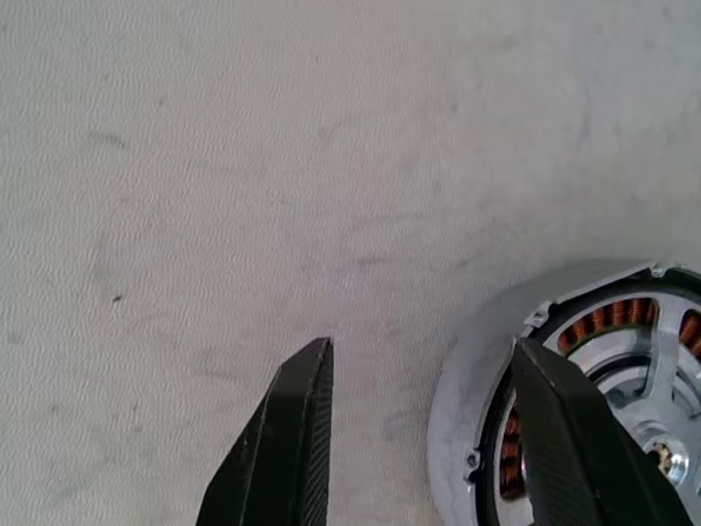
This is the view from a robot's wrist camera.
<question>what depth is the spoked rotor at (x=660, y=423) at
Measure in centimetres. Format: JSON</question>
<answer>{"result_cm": 11.9}</answer>
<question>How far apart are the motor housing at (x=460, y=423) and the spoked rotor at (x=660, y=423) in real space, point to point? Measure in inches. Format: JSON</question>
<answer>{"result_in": 1.8}</answer>
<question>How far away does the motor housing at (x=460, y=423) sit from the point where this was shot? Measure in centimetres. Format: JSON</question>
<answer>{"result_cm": 11.8}</answer>
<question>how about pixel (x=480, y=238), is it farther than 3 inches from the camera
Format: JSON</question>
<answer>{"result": true}</answer>
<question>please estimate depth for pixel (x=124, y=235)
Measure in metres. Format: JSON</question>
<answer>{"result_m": 0.114}</answer>
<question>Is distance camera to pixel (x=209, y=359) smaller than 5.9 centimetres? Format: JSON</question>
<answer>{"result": false}</answer>
